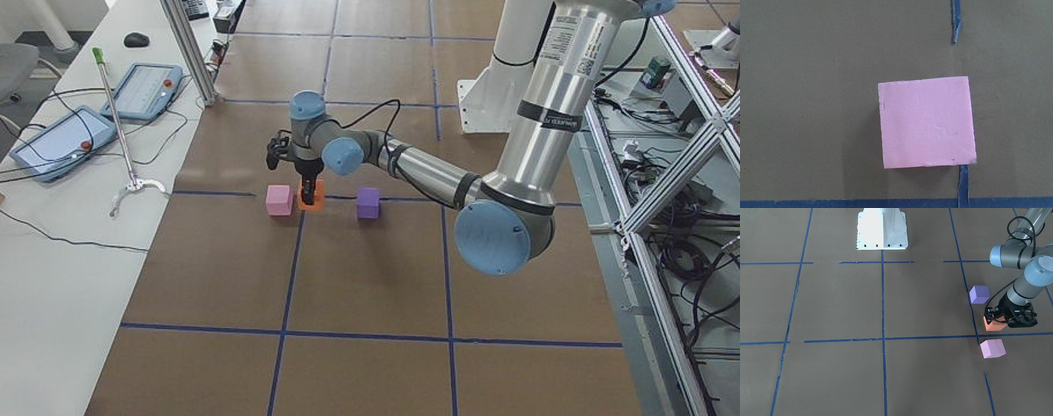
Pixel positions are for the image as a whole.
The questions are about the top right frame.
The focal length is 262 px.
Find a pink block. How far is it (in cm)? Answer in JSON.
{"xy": [927, 121], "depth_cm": 17.8}
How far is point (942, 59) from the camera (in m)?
0.241
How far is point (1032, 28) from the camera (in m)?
0.240
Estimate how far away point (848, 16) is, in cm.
24.8
